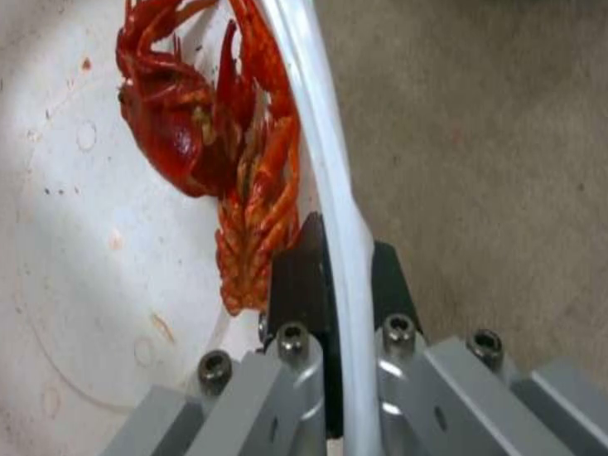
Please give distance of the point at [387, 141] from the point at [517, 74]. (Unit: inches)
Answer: approx. 8.4 in
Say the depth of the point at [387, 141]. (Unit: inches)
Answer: approx. 27.6 in
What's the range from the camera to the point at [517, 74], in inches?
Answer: approx. 24.7 in
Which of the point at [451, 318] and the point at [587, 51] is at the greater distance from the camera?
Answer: the point at [451, 318]
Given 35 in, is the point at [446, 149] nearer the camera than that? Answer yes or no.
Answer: yes
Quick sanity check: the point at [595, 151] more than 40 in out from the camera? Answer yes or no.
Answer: no
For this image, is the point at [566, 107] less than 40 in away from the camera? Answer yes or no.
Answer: yes
